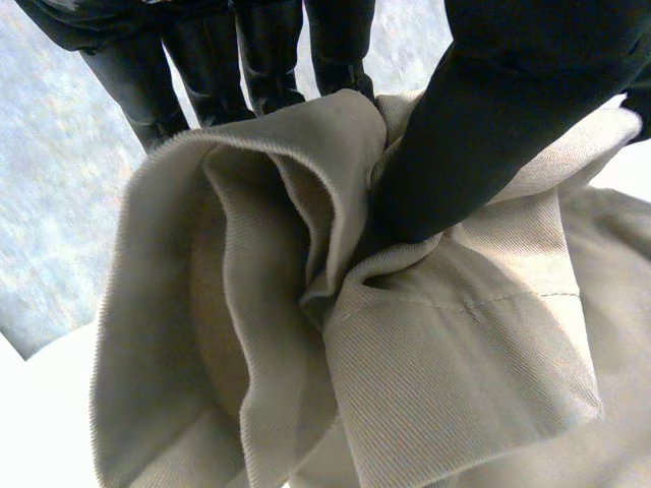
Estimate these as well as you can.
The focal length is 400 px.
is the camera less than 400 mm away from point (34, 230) No
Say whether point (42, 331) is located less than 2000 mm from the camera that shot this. Yes
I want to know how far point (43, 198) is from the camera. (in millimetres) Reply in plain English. The camera sees point (43, 198) at a depth of 603 mm.
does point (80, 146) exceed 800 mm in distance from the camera No
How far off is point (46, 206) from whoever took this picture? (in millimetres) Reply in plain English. From the lens, point (46, 206) is about 608 mm away.
